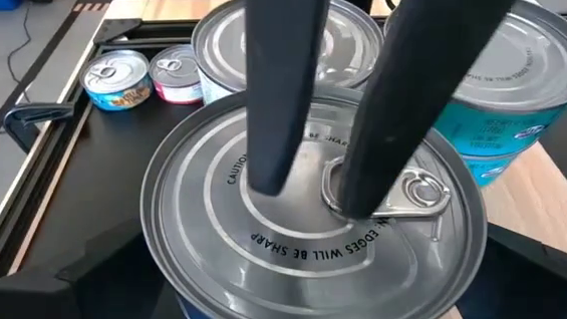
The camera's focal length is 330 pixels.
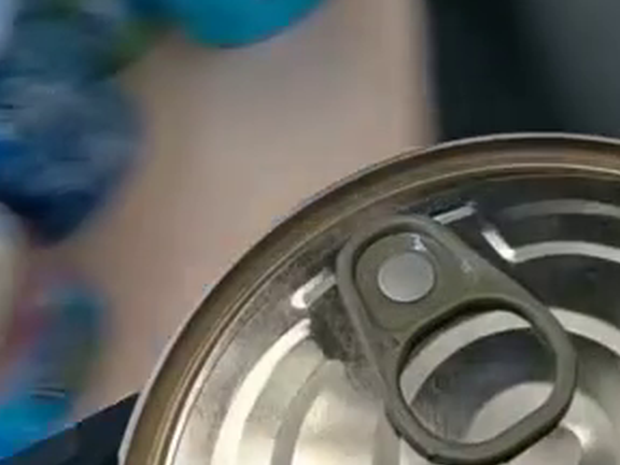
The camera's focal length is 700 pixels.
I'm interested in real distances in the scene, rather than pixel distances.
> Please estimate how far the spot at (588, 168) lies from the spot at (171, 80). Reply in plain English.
24.0 centimeters or so.
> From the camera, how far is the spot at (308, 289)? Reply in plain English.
Looks like 8.7 centimeters.
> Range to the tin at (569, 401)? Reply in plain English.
Looks like 7.0 centimeters.
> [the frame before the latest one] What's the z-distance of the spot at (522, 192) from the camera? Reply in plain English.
The spot at (522, 192) sits about 17.0 centimeters away.
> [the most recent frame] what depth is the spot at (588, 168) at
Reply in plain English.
That's 8.3 centimeters.
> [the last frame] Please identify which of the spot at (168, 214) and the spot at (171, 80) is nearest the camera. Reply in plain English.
The spot at (168, 214) is nearer.
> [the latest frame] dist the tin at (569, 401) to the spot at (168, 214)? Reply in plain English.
roughly 20.1 centimeters
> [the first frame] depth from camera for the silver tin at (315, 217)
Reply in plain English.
Roughly 8.2 centimeters.
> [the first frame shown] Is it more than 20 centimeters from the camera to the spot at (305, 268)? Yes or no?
no
